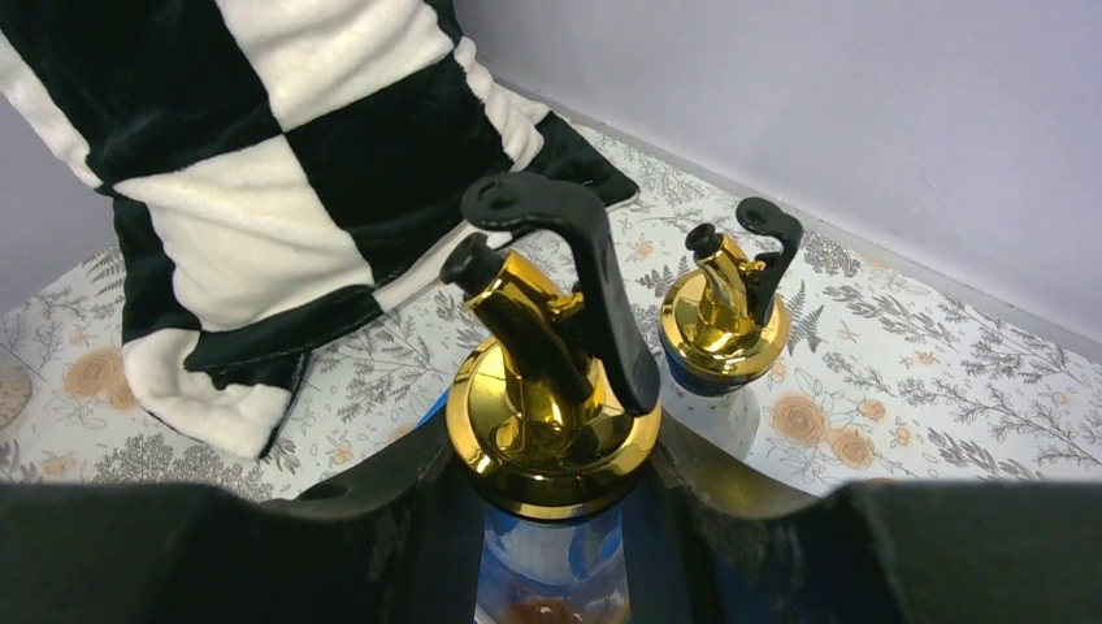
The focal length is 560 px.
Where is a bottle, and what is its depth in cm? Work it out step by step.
Position in the image: (724, 315)
Edge pixels: (663, 300), (785, 340)
Size in the image = sqrt((785 - 663)^2 + (340 - 300)^2) = 128 px
Physical size: about 3.5 cm
Distance from the camera = focal length * physical size / size in the image = 560 * 3.5 / 128 = 15.3 cm
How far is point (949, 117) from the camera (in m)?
0.405
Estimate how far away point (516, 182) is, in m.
0.063
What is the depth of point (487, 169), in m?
0.486
